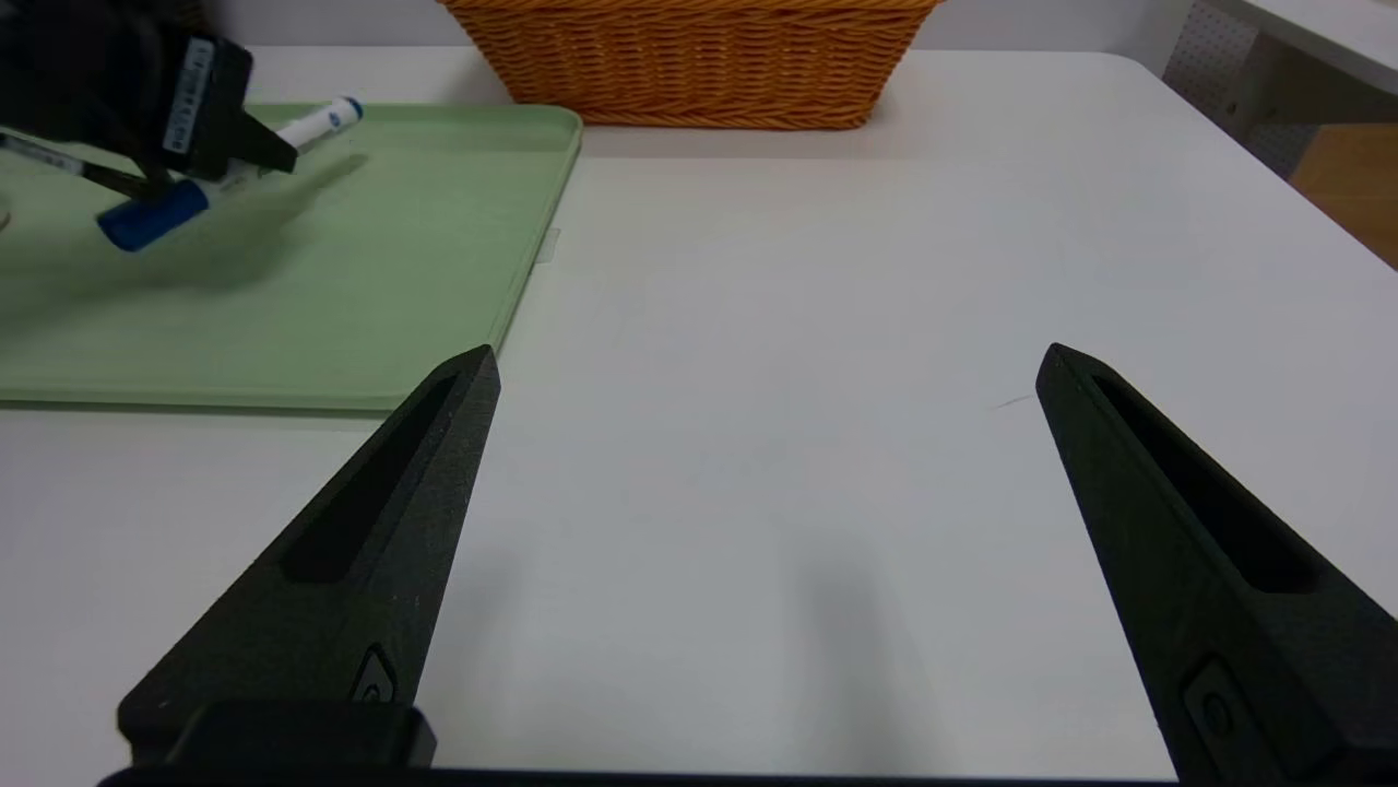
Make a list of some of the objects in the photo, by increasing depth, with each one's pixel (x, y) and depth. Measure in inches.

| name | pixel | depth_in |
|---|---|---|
| green tray | [410, 242] | 13.5 |
| brown wicker basket | [721, 63] | 15.9 |

